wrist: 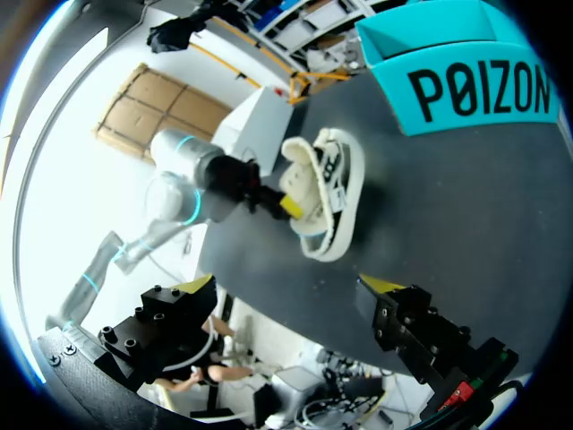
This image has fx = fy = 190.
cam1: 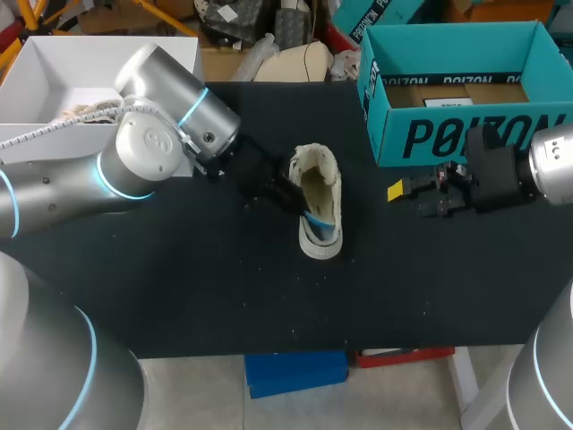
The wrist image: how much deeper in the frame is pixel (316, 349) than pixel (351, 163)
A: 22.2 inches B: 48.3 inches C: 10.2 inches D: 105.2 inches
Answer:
A
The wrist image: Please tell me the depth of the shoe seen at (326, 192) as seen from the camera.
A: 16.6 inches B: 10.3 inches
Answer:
B
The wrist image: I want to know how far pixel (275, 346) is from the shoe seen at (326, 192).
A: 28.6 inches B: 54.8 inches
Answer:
B
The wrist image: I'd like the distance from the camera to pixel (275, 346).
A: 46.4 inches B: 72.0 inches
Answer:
A
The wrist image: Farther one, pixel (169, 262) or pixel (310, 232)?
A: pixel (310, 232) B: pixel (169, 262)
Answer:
B
